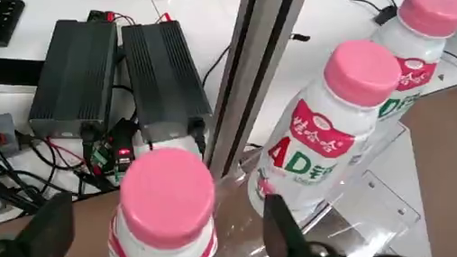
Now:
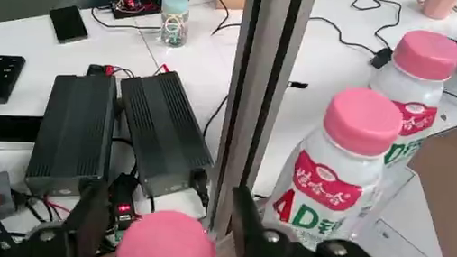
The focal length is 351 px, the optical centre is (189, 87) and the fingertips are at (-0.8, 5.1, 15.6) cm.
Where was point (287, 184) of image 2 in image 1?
[283, 131]
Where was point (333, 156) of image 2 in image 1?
[331, 106]
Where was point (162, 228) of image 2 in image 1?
[165, 165]
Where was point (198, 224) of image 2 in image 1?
[199, 163]
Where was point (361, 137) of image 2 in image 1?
[359, 88]
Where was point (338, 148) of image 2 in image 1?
[336, 98]
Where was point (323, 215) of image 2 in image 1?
[315, 162]
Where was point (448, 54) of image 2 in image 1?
[454, 10]
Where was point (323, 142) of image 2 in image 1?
[322, 92]
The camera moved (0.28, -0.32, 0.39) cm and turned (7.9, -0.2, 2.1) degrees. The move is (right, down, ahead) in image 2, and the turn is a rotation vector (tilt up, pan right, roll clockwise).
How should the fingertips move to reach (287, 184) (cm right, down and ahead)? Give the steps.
Same point in image 1: (283, 131)
Lens distortion: small
With the camera's turn undone = (283, 131) rotated by (-7.9, 0.2, -2.1) degrees = (289, 178)
Parallax in y = 178 - 184 = -6 px, too small to triangulate
Depth ≈ 24.4 cm
Right of the camera = (x - centre x) · depth / focal length = (287 - 189) · 24.4 / 351 = 6.8 cm
Down from the camera = (y - centre y) · depth / focal length = (184 - 87) · 24.4 / 351 = 6.7 cm
Offset = (right, down, depth) - fingertips = (6.8, 6.7, 24.4) - (-0.8, 5.1, 15.6) = (7.6, 1.6, 8.8) cm
Would closing now pinch that exact spot? no
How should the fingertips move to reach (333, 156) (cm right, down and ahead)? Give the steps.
Same point in image 1: (331, 106)
Lens distortion: small
With the camera's turn undone = (331, 106) rotated by (-7.9, 0.2, -2.1) degrees = (336, 150)
Parallax in y = 150 - 156 = -6 px, too small to triangulate
Depth ≈ 20.5 cm
Right of the camera = (x - centre x) · depth / focal length = (333 - 189) · 20.5 / 351 = 8.4 cm
Down from the camera = (y - centre y) · depth / focal length = (156 - 87) · 20.5 / 351 = 4.0 cm
Offset = (right, down, depth) - fingertips = (8.4, 4.0, 20.5) - (-0.8, 5.1, 15.6) = (9.2, -1.1, 4.9) cm
Would closing now pinch that exact spot? no
